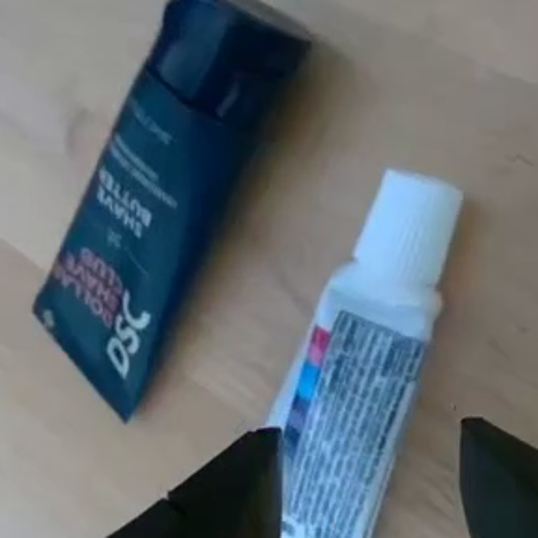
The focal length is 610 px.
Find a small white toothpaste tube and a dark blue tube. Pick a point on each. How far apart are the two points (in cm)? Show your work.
Small white toothpaste tube: pixel (359, 393), depth ~ 11.9 cm
Dark blue tube: pixel (163, 184), depth ~ 12.9 cm
Offset in the image plane ~ 6.0 cm
Depth offset = 12.9 - 11.9 = 1.0 cm
Distance = sqrt(offset in the image plane**2 + depth offset**2) = sqrt(6.0**2 + 1.0**2) = 6.1 cm
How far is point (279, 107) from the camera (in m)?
0.140
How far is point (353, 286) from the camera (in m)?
0.114
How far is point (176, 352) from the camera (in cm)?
15.8
